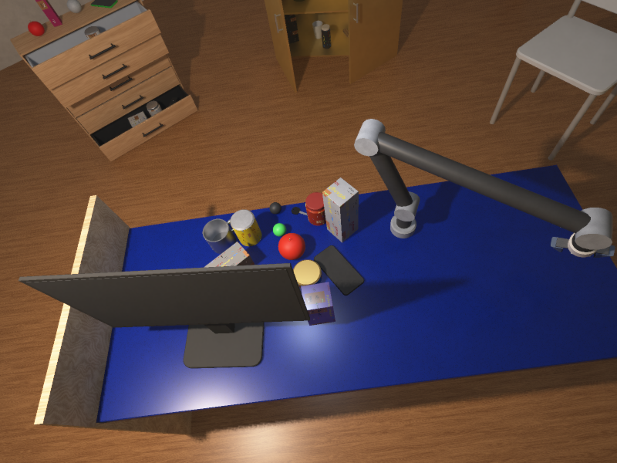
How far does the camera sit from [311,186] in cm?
210.2

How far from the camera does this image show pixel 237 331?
103.9 centimetres

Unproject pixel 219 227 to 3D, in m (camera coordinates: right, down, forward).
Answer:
(-0.286, -0.014, 1.190)

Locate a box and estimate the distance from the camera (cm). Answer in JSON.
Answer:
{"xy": [341, 209], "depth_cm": 99.5}

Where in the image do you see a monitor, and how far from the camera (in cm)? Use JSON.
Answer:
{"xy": [190, 305], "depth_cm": 80.3}

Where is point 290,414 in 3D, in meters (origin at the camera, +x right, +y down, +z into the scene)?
(-0.075, 0.755, 1.527)

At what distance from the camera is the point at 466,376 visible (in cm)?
92.8

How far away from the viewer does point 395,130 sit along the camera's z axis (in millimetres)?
2242

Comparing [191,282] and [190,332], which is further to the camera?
[190,332]

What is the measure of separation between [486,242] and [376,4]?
1.728m

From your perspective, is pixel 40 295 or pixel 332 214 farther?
pixel 40 295

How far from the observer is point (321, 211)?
112.4 cm

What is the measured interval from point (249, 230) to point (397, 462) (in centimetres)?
106.1

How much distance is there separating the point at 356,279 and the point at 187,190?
4.750 feet

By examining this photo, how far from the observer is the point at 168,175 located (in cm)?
226.4

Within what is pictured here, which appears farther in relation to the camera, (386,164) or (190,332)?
(190,332)

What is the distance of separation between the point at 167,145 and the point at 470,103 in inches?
75.68

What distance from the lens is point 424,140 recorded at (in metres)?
2.177

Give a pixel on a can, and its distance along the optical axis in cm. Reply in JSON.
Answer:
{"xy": [308, 272], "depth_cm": 107.7}

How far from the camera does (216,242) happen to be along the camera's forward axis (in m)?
1.117
